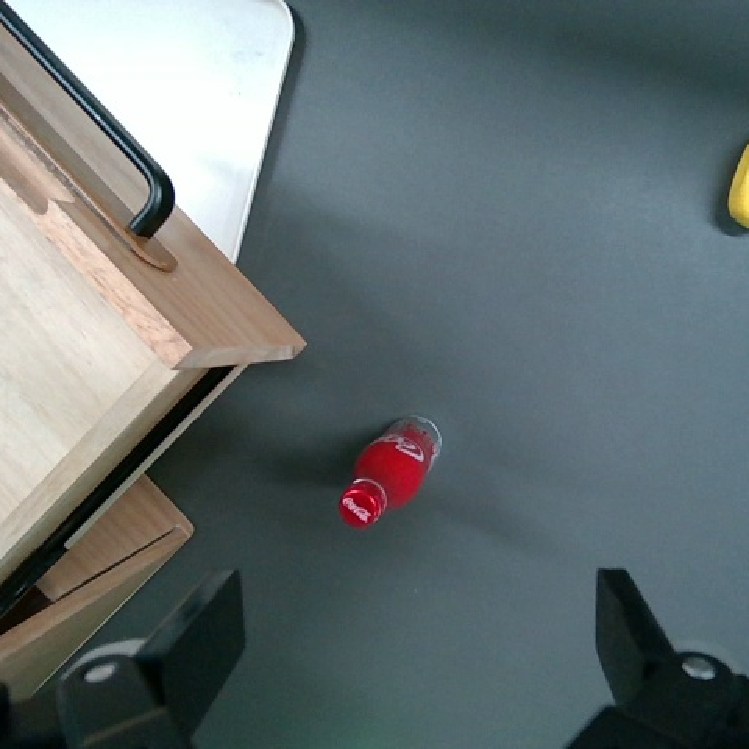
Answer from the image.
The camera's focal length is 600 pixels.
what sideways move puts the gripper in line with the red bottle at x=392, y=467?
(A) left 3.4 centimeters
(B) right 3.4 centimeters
(A)
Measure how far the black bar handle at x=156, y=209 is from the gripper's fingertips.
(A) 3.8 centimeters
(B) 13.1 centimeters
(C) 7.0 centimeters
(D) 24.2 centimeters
(D)
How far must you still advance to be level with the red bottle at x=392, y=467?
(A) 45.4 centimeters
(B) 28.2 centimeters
(B)
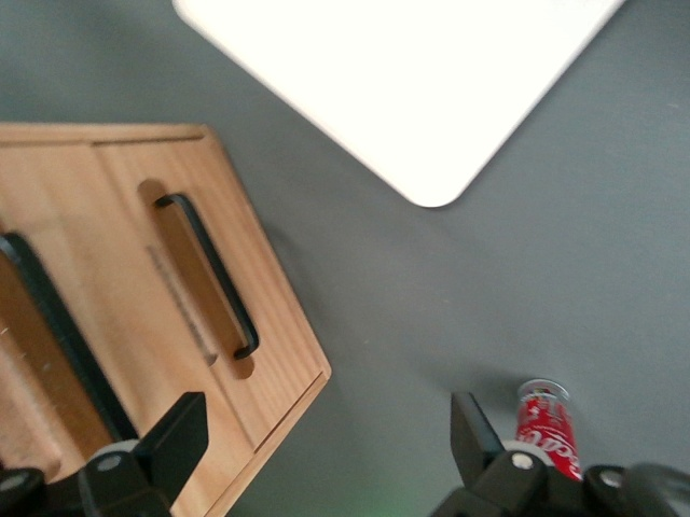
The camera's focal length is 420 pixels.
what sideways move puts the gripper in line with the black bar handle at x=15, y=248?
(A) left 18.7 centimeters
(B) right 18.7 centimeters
(A)
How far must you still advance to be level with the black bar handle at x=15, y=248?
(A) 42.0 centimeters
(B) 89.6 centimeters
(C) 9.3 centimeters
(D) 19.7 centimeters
(C)
